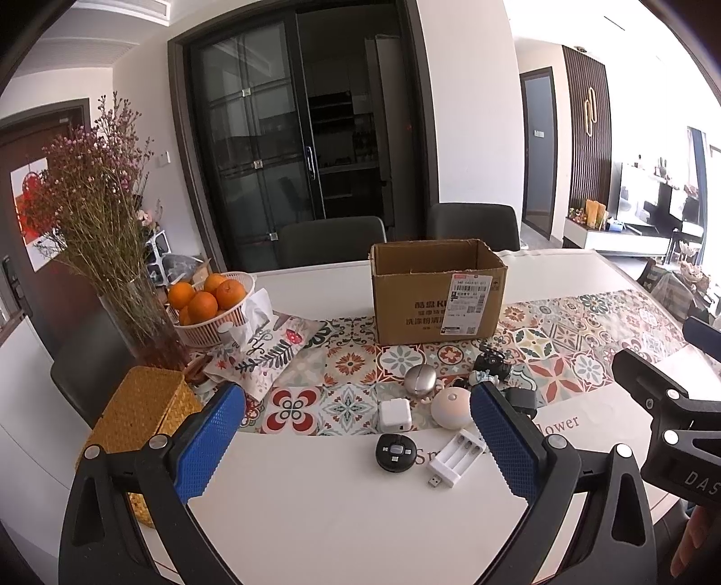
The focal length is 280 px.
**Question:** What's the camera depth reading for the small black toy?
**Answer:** 42.0 centimeters.

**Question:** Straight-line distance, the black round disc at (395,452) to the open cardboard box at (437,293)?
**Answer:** 26.5 centimeters.

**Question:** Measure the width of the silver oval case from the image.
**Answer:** 5.1 centimeters.

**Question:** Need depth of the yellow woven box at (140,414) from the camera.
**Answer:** 31.1 centimeters.

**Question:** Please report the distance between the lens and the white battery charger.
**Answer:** 32.0 centimeters.

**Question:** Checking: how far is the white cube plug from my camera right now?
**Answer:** 37.0 centimeters.

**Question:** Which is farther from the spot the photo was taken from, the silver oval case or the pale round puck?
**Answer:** The silver oval case.

